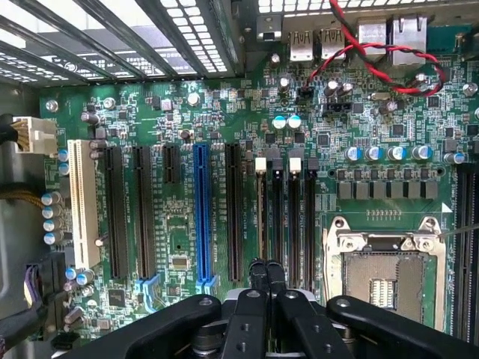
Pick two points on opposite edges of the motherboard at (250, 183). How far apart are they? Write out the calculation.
True size ≈ 27.4 cm
Endpoints: (46, 188), (457, 179)
Apparent size = √((457 - 46)² + (188 - 179)²) = 411 px
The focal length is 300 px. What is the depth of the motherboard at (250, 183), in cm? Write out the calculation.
Depth = focal length × true size / apparent size = 300 × 27.4 / 411 = 20.0 cm
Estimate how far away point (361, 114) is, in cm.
18.5
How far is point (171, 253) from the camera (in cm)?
20.4
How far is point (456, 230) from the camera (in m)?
0.165
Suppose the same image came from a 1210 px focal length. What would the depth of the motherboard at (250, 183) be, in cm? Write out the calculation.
Depth = focal length × true size / apparent size = 1210 × 27.4 / 411 = 80.7 cm
